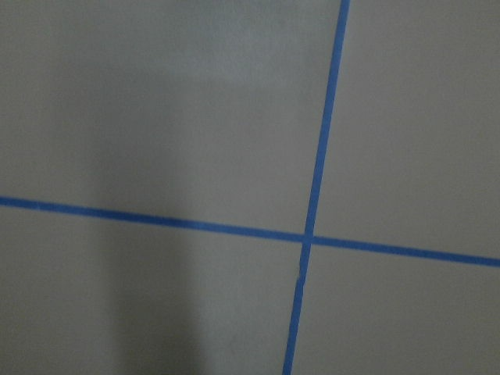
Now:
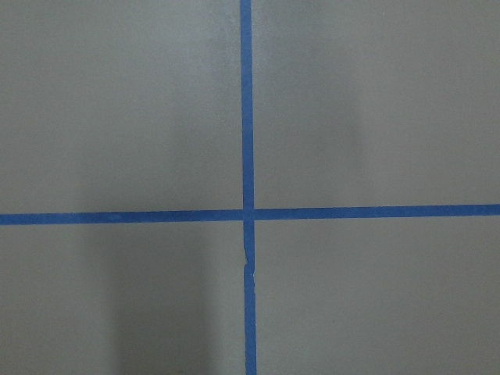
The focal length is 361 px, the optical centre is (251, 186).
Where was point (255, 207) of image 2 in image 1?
[314, 234]
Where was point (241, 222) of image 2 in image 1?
[300, 243]
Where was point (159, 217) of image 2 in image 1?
[234, 231]
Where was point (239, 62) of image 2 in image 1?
[321, 112]
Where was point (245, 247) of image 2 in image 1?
[300, 264]
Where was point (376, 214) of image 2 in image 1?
[406, 253]
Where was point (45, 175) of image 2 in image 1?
[142, 181]
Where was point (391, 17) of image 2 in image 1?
[449, 96]
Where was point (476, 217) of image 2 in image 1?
[481, 267]
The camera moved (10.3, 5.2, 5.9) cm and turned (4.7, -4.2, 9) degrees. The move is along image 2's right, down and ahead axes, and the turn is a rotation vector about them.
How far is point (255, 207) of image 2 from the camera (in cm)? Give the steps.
Match in image 1: (314, 234)
Lens distortion: small
With the camera's turn undone = (314, 234) rotated by (-4.7, 4.2, -9) degrees = (352, 253)
Shift in x = 352 - 255 = 97 px
Pixels from centre = 352 - 251 = 101 px
Depth = (focal length × move right - pixels from centre × move ahead) / shift = (361 × 10.3 - 101 × 5.9) / 97 = (3718.3 - 595.9) / 97 = 3122.4 / 97 = 32.2 cm
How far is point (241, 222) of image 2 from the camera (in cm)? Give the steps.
Match in image 1: (300, 243)
Lens distortion: small
With the camera's turn undone = (300, 243) rotated by (-4.7, 4.2, -9) degrees = (339, 264)
Shift in x = 339 - 241 = 98 px
Pixels from centre = 339 - 251 = 88 px
Depth = (focal length × move right - pixels from centre × move ahead) / shift = (361 × 10.3 - 88 × 5.9) / 98 = (3718.3 - 519.2) / 98 = 3199.1 / 98 = 32.6 cm
